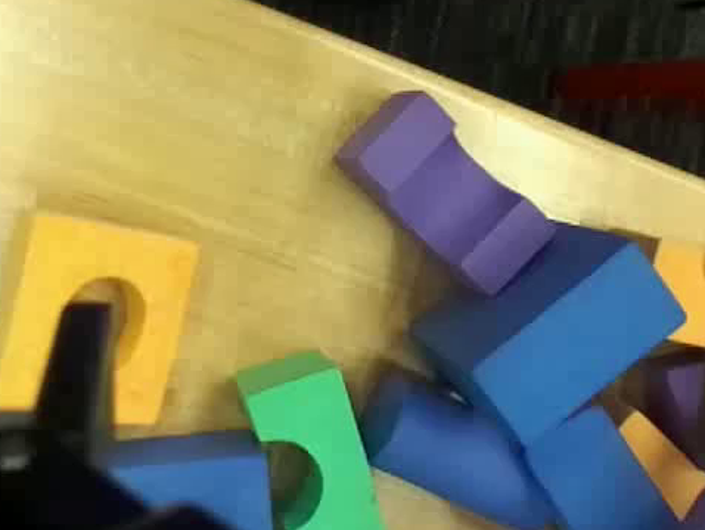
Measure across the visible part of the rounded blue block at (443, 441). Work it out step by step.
Actual size ≈ 7.4 cm
Edges: (366, 405), (541, 488)
Size in the image = √((541 − 366)² + (488 − 405)²) = 194 px
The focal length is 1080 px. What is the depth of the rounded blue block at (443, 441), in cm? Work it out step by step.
Depth = focal length × actual size ÷ size in the image = 1080 × 7.4 ÷ 194 = 41.2 cm
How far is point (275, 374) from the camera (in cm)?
43.2
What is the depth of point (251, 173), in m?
0.45
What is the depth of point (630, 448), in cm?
41.0
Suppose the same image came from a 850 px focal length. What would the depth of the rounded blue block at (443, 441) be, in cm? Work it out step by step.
Depth = focal length × actual size ÷ size in the image = 850 × 7.4 ÷ 194 = 32.4 cm
